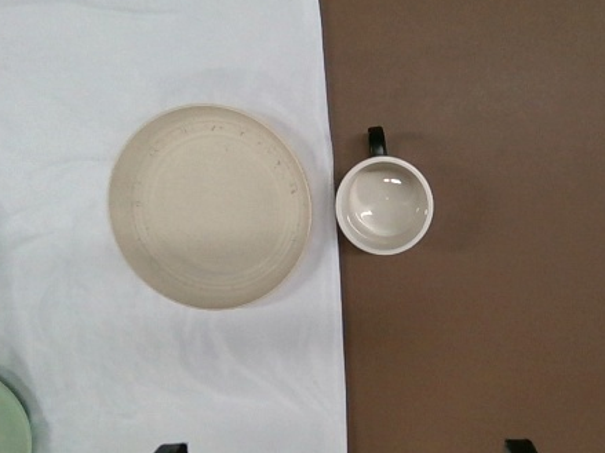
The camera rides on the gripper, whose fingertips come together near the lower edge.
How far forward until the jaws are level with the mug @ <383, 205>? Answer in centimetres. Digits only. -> 44.0
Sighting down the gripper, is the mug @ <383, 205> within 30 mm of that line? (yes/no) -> No
